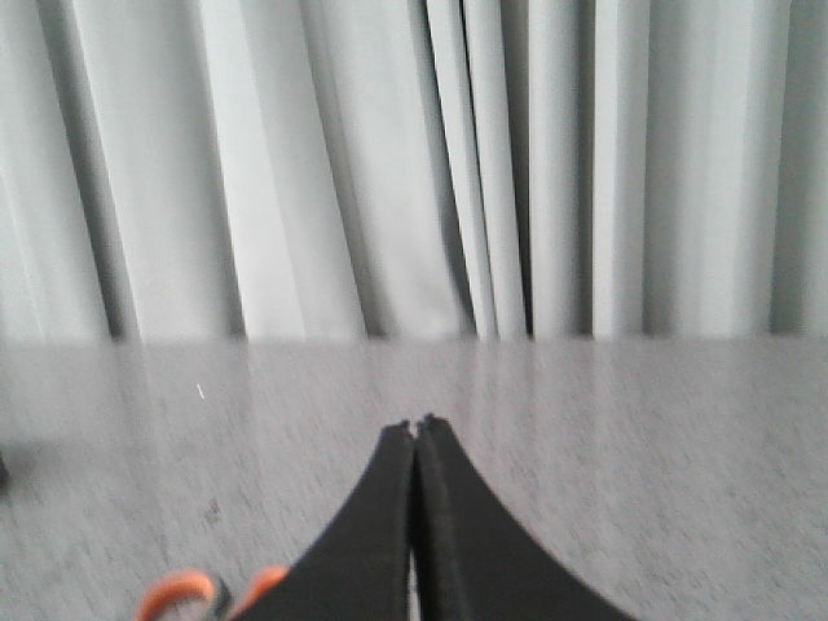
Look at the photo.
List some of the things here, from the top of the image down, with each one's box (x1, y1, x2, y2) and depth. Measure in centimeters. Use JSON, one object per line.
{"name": "white curtain", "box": [0, 0, 828, 342], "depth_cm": 62.7}
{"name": "orange-handled scissors", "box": [133, 565, 287, 621], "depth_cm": 28.0}

